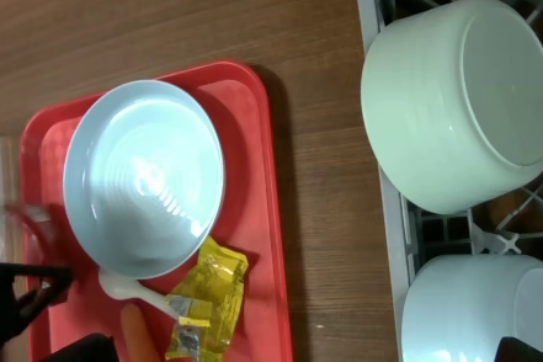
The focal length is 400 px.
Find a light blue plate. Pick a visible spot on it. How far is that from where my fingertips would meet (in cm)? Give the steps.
Where the fingertips would meet: pixel (300, 355), depth ≈ 9.5 cm
Light blue plate: pixel (145, 179), depth ≈ 38.7 cm
Forward = object depth - fingertip depth = 38.7 - 9.5 = 29.2 cm
Right of the fingertips ≈ -15.1 cm
Down from the fingertips ≈ -6.3 cm
Total distance = √(forward² + right² + down²) = √(29.2² + (-15.1)² + (-6.3)²) = 33.5 cm
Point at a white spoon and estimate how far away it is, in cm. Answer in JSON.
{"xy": [123, 288], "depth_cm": 38.4}
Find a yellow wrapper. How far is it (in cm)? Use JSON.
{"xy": [213, 285], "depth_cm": 34.1}
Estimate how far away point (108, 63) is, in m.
0.412
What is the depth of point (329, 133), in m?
0.332
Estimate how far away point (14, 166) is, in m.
0.454
